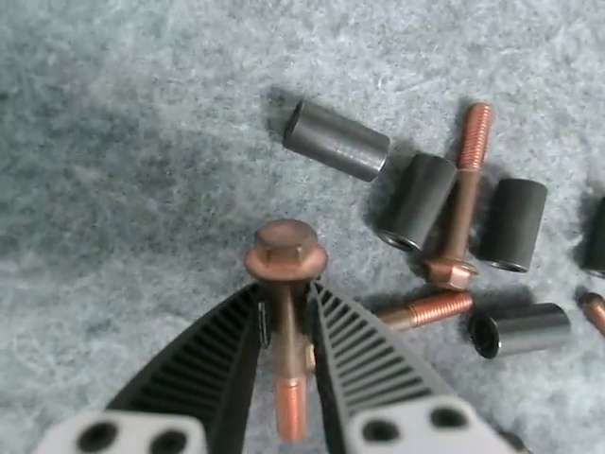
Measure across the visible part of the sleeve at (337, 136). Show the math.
True size ≈ 1.8 cm
Endpoints: (326, 165), (346, 117)
Apparent size = sqrt((346 - 326)^2 + (165 - 117)^2) = 52 px
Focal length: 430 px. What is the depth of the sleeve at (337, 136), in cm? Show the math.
Distance from the camera = focal length * true size / apparent size = 430 * 1.8 / 52 = 14.9 cm
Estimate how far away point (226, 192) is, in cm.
14.9
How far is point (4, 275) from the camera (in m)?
0.132
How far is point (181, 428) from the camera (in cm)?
7.2
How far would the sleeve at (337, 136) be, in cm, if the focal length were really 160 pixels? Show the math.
Distance from the camera = focal length * true size / apparent size = 160 * 1.8 / 52 = 5.5 cm
